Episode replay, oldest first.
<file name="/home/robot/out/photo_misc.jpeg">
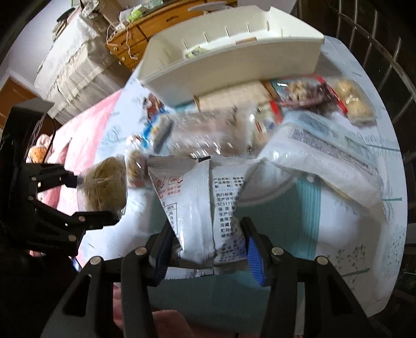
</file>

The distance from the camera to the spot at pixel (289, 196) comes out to 0.170 m.
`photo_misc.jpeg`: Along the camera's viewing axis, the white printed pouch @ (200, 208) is 0.089 m out.
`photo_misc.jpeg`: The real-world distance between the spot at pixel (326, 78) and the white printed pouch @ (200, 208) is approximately 0.310 m.
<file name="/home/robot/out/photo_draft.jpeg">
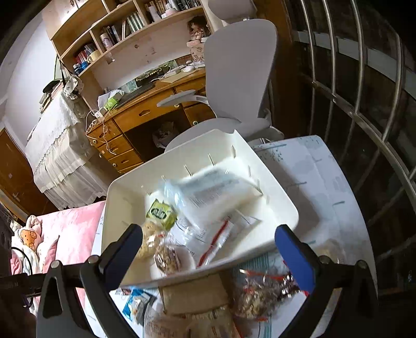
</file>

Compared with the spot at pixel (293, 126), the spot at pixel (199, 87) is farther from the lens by 0.121 m.
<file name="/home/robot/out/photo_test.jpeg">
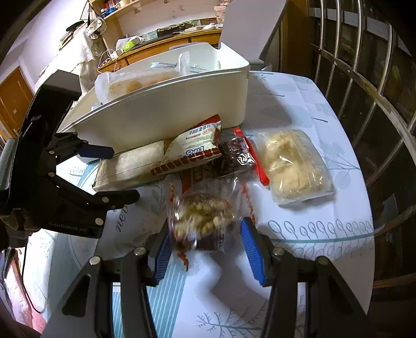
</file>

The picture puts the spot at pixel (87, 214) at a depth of 0.103 m.
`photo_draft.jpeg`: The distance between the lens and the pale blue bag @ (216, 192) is 0.265 m.
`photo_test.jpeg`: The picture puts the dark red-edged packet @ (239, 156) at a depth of 0.156 m.
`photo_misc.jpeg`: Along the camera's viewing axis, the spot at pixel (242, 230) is 0.099 m out.
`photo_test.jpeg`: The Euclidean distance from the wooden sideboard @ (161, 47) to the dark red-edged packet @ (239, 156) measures 1.068 m.
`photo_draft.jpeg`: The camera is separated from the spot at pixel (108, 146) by 1.089 m.
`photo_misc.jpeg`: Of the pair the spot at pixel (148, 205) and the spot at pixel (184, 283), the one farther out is the spot at pixel (148, 205).
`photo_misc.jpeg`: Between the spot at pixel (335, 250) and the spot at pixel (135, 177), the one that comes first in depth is the spot at pixel (335, 250).
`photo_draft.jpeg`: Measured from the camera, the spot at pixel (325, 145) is 0.313 m away.
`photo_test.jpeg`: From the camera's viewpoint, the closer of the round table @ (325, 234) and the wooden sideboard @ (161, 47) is the round table.
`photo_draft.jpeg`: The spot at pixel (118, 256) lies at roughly 0.072 m from the camera.
